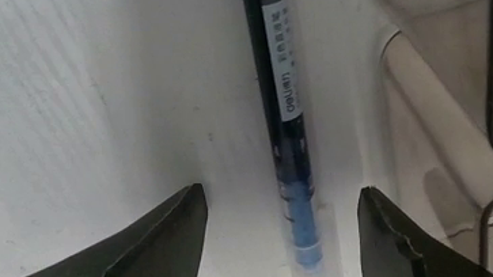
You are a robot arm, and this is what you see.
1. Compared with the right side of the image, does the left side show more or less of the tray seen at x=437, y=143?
less
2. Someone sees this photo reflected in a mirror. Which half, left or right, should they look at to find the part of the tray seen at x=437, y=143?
left
